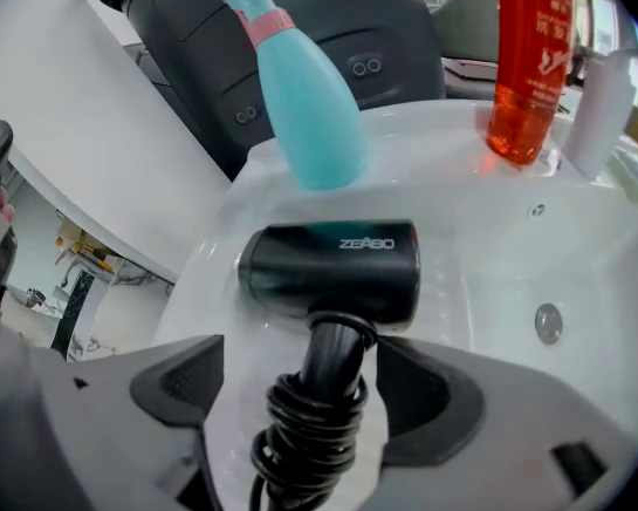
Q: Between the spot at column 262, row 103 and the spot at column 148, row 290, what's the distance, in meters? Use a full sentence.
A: A string stretched from the spot at column 262, row 103 to the spot at column 148, row 290 would measure 0.477 m.
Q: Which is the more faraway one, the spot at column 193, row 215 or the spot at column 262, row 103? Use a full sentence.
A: Seen from the camera, of the spot at column 193, row 215 and the spot at column 262, row 103 the further one is the spot at column 193, row 215.
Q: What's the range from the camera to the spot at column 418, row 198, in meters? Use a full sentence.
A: From where the picture was taken, the spot at column 418, row 198 is about 0.139 m away.
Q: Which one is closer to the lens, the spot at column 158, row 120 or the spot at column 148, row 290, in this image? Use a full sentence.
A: Of the spot at column 148, row 290 and the spot at column 158, row 120, the one nearer the lens is the spot at column 158, row 120.
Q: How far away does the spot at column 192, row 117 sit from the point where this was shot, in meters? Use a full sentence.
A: From the lens, the spot at column 192, row 117 is about 0.267 m away.
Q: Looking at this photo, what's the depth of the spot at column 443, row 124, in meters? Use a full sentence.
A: In this image, the depth of the spot at column 443, row 124 is roughly 0.146 m.
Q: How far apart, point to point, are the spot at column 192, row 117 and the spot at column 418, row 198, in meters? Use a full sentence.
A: The vector from the spot at column 192, row 117 to the spot at column 418, row 198 has a length of 0.456 m.
